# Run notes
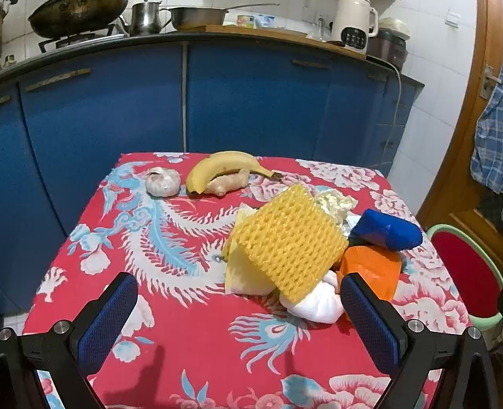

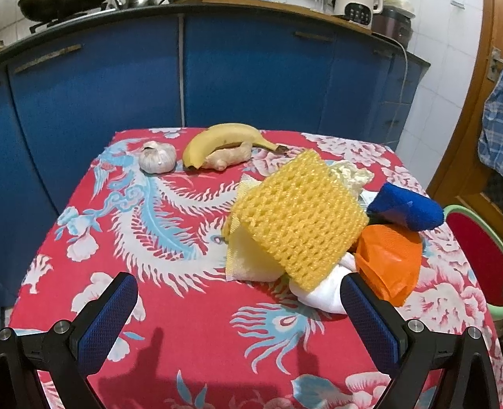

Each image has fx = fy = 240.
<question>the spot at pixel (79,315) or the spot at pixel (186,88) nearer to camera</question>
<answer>spot at pixel (79,315)</answer>
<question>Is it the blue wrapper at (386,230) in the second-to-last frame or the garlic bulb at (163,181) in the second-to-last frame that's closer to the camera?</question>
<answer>blue wrapper</answer>
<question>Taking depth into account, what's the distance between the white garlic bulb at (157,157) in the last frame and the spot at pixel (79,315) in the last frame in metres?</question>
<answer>0.26</answer>
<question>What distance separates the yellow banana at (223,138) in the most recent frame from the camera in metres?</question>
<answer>0.36</answer>
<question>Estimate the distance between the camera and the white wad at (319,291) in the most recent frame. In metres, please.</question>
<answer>0.17</answer>
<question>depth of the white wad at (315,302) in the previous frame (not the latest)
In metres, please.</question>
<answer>0.20</answer>
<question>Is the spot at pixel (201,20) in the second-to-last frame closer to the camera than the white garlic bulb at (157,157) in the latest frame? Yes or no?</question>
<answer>No.</answer>
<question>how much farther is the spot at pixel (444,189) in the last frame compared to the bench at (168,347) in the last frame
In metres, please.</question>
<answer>0.86</answer>
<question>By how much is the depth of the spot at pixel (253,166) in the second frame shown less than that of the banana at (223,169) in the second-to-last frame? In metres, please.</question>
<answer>0.06</answer>
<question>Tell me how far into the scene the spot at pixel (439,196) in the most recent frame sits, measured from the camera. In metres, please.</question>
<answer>1.06</answer>
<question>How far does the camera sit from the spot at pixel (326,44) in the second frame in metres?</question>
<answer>0.57</answer>
